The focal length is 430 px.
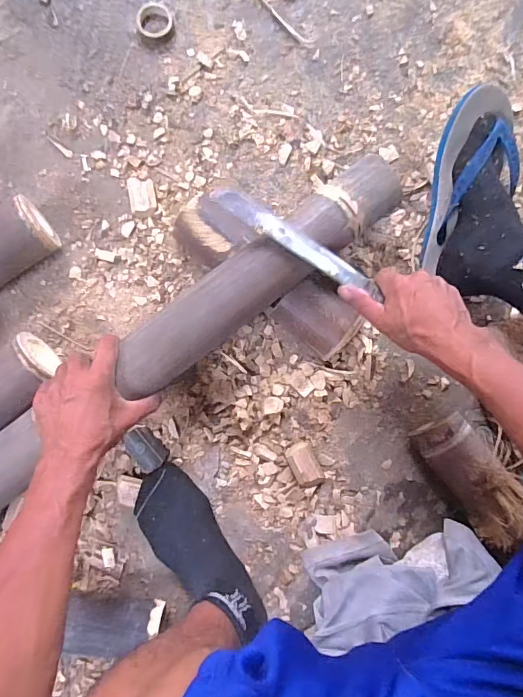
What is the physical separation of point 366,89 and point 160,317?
0.461 metres

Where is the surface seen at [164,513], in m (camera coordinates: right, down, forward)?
(-0.128, 0.219, 0.566)

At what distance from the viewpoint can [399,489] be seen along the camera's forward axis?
1.976ft

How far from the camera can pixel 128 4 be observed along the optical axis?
0.636 m

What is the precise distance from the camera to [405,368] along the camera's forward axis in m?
0.614

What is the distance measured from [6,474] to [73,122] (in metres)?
0.501

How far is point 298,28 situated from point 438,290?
0.468 meters

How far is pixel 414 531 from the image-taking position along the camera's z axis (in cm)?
59.3

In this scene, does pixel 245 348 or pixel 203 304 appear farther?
pixel 245 348

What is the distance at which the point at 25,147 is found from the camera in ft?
2.070

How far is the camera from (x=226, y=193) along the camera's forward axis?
1.664ft

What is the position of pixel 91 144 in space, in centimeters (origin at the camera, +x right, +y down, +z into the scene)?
(-25.2, -30.3, 63.4)

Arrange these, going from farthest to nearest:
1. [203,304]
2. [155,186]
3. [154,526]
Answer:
[155,186] → [154,526] → [203,304]

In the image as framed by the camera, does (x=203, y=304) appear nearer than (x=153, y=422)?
Yes

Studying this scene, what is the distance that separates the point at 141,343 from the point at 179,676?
1.031 ft

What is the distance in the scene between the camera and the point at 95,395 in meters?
0.467

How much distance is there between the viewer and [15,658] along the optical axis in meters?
0.315

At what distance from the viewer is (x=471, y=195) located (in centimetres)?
54.2

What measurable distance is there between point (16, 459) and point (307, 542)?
38.8 cm

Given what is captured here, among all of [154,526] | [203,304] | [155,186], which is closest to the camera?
[203,304]

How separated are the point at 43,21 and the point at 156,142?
0.251 metres

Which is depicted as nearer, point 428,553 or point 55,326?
point 428,553

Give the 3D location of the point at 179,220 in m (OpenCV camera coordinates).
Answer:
(-0.111, -0.173, 0.577)
